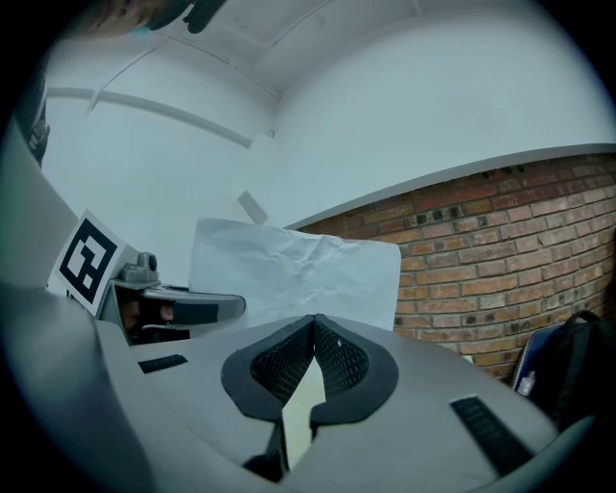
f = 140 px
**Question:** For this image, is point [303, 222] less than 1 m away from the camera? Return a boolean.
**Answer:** true

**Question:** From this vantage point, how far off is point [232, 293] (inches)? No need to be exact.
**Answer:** Approximately 6 in.

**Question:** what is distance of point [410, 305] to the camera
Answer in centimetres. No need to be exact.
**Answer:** Point [410, 305] sits about 50 cm away.

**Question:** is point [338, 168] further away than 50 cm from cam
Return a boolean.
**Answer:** true

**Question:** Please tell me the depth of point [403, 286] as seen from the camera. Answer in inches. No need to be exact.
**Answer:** 21 in.

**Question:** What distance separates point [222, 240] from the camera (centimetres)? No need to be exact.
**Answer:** About 15 cm from the camera.

